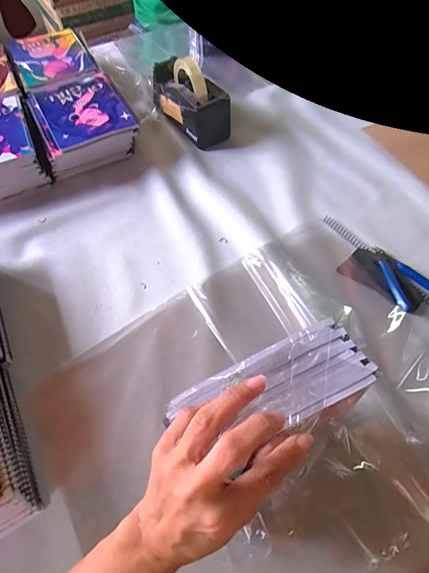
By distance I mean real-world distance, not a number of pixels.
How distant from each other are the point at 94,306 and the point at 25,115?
41.7 cm

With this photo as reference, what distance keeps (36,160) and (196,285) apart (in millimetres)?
370

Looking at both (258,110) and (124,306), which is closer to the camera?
(124,306)

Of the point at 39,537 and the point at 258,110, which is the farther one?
the point at 258,110

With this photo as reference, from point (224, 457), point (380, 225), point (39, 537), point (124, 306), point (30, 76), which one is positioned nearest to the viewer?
point (224, 457)

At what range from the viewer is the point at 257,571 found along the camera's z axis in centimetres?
37.3

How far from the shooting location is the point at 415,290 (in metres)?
0.531

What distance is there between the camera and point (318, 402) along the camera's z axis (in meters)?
0.270

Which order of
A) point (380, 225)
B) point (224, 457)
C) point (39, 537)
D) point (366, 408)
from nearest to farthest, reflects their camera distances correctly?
1. point (224, 457)
2. point (39, 537)
3. point (366, 408)
4. point (380, 225)

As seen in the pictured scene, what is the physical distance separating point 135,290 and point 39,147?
320mm

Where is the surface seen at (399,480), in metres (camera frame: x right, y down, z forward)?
(0.210, 0.220, 0.422)

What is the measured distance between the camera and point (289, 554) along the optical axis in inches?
15.10

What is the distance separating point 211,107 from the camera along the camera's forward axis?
2.267 ft

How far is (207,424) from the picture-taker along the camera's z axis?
0.227 metres

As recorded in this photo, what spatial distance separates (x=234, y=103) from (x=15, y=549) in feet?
2.722

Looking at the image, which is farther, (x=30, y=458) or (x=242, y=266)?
(x=242, y=266)

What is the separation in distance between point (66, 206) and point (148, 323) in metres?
0.295

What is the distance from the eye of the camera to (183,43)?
1.064 metres

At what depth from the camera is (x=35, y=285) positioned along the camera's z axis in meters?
0.577

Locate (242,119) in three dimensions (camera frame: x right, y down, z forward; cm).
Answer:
(5.8, -35.0, 78.3)

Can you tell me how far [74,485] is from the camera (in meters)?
0.429

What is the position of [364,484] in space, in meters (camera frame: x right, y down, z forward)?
(0.174, 0.229, 0.431)

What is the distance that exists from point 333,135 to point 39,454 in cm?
73.1
